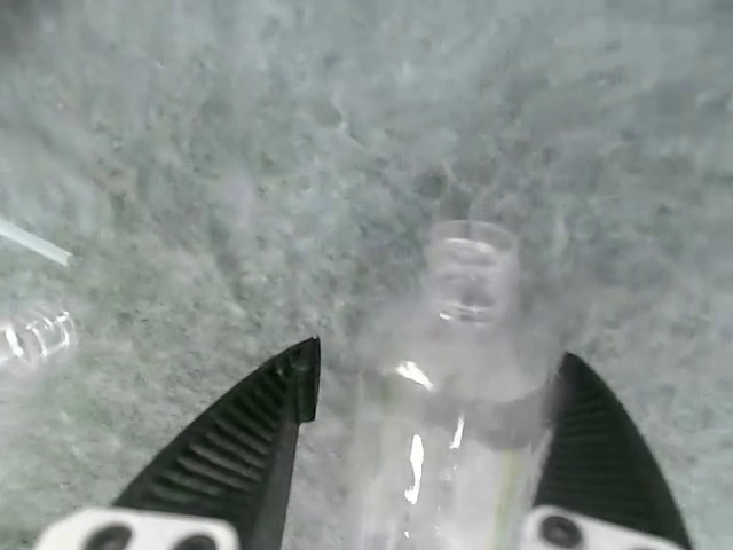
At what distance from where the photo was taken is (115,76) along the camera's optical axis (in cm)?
11.3

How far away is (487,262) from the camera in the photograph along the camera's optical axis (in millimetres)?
128

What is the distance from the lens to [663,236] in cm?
12.3

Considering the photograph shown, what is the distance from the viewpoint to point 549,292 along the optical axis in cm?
13.1

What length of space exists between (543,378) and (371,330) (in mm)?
46

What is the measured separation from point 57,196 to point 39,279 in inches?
0.98

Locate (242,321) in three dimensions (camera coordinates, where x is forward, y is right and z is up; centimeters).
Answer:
(13.8, -3.2, -1.3)

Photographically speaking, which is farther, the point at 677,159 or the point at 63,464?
the point at 63,464

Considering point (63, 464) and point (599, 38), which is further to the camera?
point (63, 464)

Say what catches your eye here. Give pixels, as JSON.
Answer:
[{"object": "clear open-necked bottle", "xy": [464, 379]}]

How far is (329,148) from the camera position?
4.61 inches

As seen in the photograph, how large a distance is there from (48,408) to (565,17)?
0.170 m

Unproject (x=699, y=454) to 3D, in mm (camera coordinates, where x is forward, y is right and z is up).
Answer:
(152, 98, -53)

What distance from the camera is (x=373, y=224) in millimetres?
125

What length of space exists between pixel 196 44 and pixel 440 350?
89 millimetres

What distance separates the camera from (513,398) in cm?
13.2

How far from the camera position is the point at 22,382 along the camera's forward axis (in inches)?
5.95
